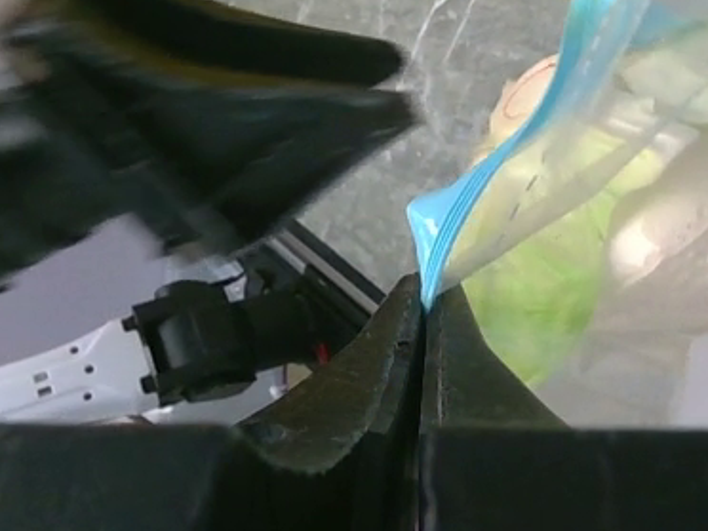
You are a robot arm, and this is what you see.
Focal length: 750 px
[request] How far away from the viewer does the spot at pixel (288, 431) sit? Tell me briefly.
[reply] Approximately 78 millimeters.
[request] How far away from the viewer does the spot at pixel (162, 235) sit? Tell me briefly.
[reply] Approximately 269 millimeters.
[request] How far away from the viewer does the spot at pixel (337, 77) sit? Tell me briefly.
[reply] Approximately 288 millimeters.
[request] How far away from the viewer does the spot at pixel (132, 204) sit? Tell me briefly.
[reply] Approximately 263 millimeters.
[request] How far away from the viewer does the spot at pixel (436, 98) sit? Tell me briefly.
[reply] Approximately 493 millimeters.
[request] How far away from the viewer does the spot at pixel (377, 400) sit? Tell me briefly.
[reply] Approximately 87 millimeters.
